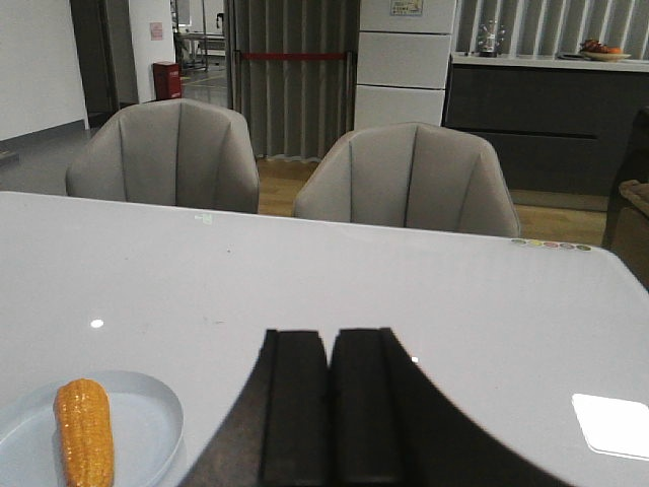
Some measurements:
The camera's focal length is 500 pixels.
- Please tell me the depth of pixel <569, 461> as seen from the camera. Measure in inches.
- 18 in
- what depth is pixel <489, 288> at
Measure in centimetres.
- 77 cm
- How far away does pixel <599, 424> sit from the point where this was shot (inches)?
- 20 in
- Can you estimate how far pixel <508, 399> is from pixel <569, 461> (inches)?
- 3 in
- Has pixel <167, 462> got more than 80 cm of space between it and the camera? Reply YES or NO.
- NO
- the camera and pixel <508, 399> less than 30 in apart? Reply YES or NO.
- YES
